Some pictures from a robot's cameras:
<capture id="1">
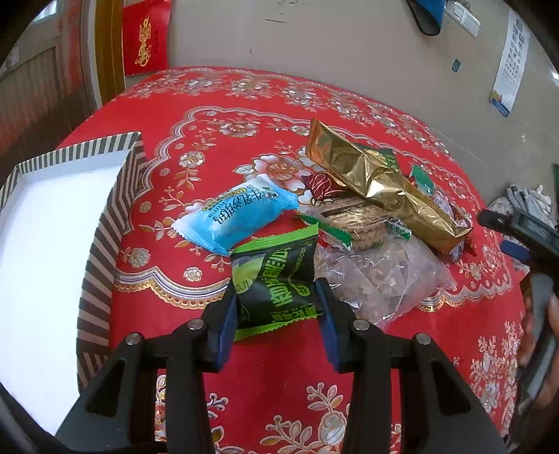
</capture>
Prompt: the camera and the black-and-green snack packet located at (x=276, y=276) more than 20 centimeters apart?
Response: No.

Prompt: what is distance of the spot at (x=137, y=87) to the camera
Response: 32 centimeters.

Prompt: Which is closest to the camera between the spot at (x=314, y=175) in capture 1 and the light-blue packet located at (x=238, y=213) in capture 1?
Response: The light-blue packet located at (x=238, y=213) in capture 1.

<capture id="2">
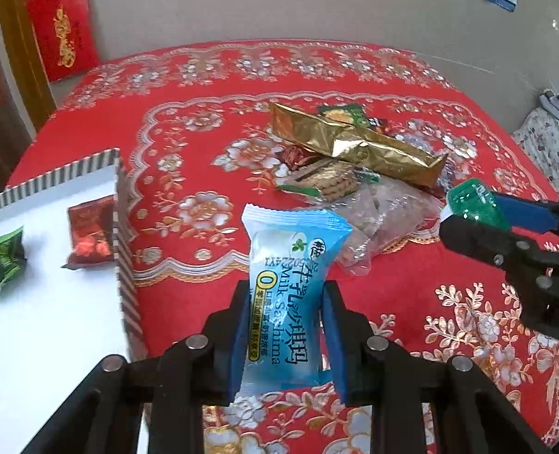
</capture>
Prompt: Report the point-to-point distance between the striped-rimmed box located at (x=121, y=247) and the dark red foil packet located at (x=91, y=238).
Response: 3 centimeters.

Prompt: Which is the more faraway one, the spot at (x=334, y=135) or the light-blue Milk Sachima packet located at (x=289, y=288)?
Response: The spot at (x=334, y=135).

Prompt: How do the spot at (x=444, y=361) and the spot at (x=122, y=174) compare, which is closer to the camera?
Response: The spot at (x=444, y=361).

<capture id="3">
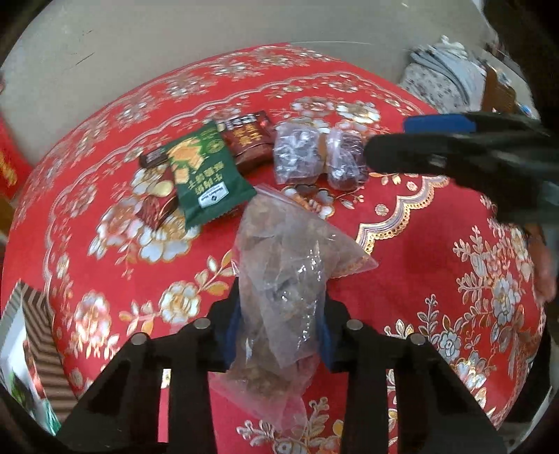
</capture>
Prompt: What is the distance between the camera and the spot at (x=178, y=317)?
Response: 12 centimeters.

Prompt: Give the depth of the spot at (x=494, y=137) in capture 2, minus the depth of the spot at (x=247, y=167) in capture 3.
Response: 21 centimeters.

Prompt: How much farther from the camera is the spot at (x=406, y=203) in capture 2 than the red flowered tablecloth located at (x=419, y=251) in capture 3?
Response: 8 centimeters.

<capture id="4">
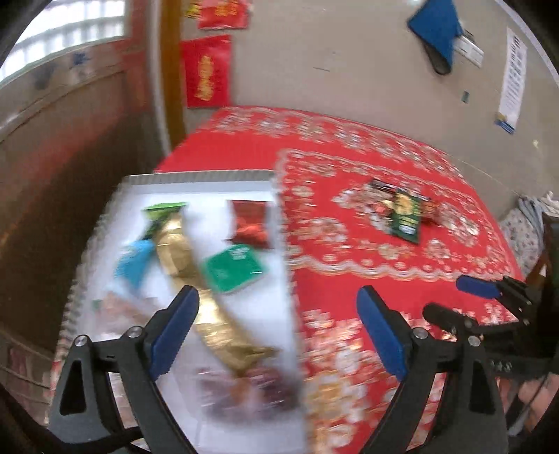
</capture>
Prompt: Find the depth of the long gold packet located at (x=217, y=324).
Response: 16 centimeters.

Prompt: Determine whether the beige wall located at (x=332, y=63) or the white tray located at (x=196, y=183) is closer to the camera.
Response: The white tray.

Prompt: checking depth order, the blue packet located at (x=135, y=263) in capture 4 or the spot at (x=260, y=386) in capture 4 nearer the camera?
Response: The spot at (x=260, y=386) in capture 4.

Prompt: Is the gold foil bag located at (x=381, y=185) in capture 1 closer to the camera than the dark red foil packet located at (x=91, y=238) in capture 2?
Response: Yes.

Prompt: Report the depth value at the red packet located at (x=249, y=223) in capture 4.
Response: 23 centimeters.

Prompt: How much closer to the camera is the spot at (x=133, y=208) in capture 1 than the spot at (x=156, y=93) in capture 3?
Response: 16 centimeters.

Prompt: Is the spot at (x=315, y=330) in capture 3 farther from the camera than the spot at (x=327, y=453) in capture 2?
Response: No.

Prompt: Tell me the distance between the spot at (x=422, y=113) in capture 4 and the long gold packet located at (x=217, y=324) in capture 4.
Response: 84 centimeters.

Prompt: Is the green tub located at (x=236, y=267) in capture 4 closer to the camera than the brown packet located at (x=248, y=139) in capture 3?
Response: No.

